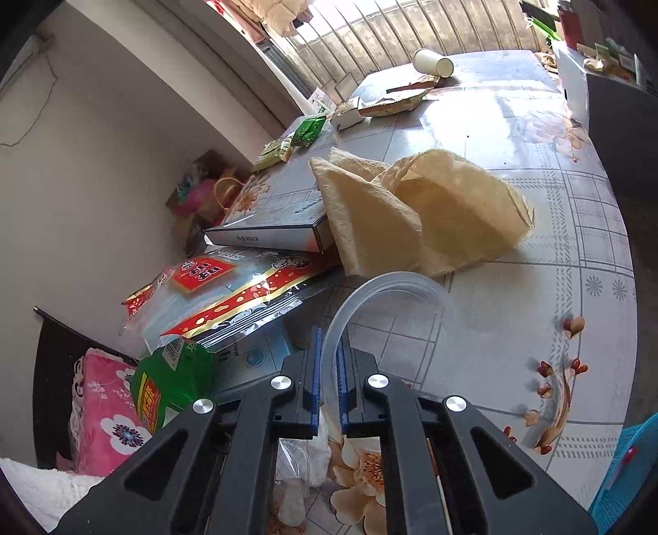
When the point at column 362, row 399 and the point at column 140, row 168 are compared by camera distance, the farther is the point at column 140, row 168.
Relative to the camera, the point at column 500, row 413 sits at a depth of 10 centimetres.
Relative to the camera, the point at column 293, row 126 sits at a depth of 56 centimetres.
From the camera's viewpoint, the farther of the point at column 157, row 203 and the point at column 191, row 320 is the point at column 157, row 203.
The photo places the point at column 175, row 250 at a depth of 147 centimetres.
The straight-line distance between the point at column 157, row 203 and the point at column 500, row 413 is 177 centimetres.
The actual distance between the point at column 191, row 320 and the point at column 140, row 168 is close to 162 centimetres.
